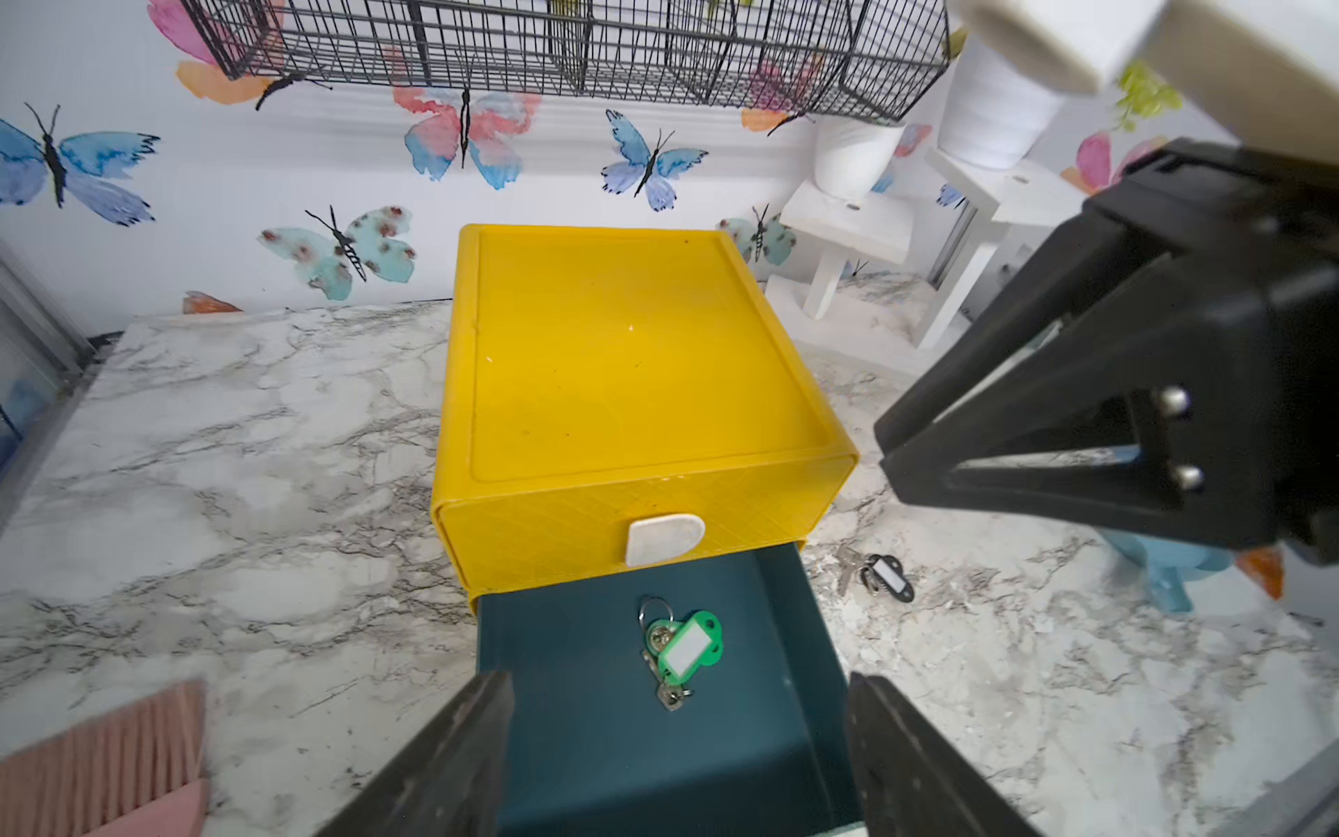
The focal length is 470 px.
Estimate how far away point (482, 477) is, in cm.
18.2
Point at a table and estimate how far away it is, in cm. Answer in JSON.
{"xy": [216, 450], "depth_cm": 42.1}
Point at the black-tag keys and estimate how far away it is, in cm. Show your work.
Pixel: (881, 576)
Endpoints: (861, 566), (911, 583)
Span in the image = √((911 - 861)² + (583 - 566)²) = 53 px
Real span ≈ 4.7 cm
Depth = focal length · real span / span in the image = 470 · 4.7 / 53 = 41.7 cm
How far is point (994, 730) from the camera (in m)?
0.368
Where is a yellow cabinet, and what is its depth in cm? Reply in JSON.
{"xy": [622, 347], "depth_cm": 24.6}
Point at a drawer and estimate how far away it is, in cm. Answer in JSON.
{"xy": [579, 695], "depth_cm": 26.8}
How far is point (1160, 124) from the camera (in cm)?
57.4
